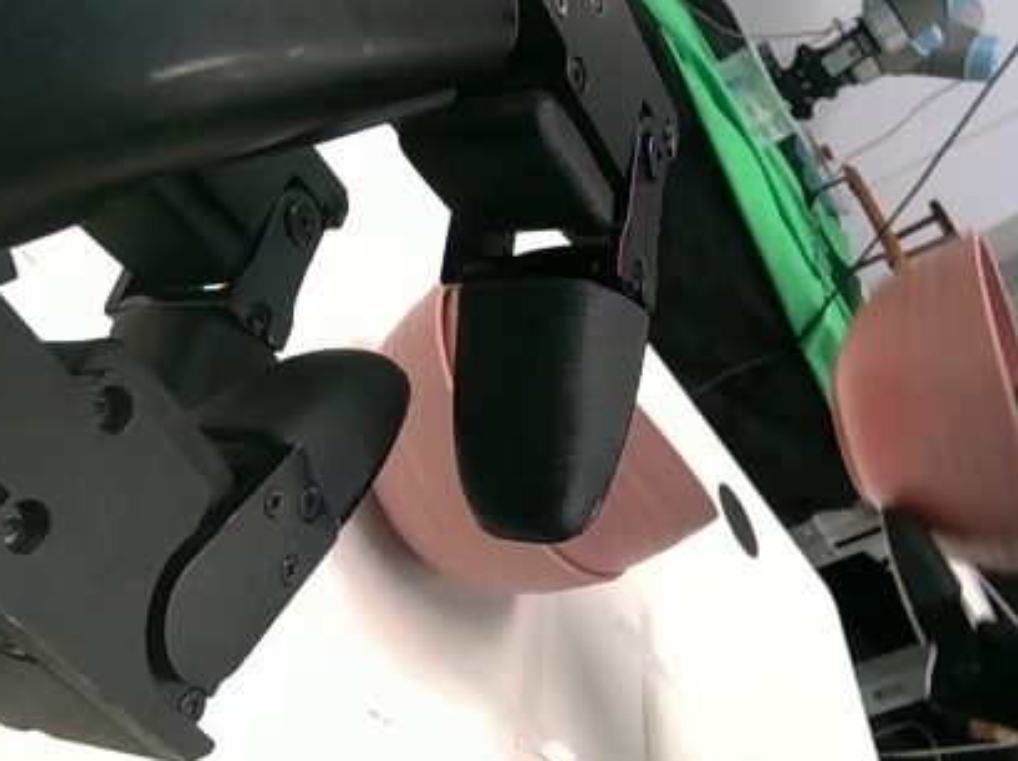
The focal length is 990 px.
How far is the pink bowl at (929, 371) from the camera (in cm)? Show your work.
True span ≈ 10.0 cm
Edges: (901, 275), (975, 562)
Span in the image = √((975 - 901)² + (562 - 275)²) = 296 px
Distance from the camera = focal length · true span / span in the image = 990 · 10.0 / 296 = 33.4 cm
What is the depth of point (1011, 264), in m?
1.734
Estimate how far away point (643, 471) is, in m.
0.318
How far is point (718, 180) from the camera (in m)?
1.034
